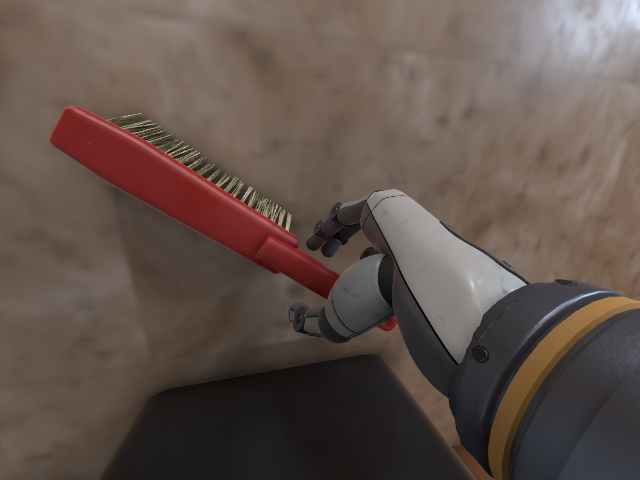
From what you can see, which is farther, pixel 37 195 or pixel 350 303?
pixel 37 195

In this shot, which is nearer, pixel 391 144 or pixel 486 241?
pixel 391 144

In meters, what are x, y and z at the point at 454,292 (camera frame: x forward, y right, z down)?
(0.070, 0.041, 0.016)

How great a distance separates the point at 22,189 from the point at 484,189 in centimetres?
44.6

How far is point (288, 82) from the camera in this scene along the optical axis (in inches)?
7.96

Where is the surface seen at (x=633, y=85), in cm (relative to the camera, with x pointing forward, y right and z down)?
(28.7, 39.0, -19.2)

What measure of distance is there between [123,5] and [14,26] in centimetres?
7.1

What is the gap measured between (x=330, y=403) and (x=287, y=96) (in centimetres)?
30.0

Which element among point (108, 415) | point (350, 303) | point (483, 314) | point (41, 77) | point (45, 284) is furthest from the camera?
point (108, 415)

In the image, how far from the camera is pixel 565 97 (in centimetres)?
27.0

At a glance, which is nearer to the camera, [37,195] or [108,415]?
[37,195]

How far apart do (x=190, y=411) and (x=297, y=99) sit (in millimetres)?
317

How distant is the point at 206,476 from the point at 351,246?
0.756 feet

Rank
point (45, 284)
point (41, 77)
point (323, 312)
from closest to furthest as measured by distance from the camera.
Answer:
1. point (323, 312)
2. point (41, 77)
3. point (45, 284)

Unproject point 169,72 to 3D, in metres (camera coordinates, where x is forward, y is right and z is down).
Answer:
(0.182, -0.119, -0.132)

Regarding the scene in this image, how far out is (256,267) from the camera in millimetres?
243

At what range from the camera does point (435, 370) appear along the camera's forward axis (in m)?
0.071

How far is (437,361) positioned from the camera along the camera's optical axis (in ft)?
0.225

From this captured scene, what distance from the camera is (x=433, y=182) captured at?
0.860 ft

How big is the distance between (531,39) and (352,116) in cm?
21.1

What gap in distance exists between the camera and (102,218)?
199 millimetres

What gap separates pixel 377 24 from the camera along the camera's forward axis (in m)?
0.205

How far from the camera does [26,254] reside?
0.637 ft
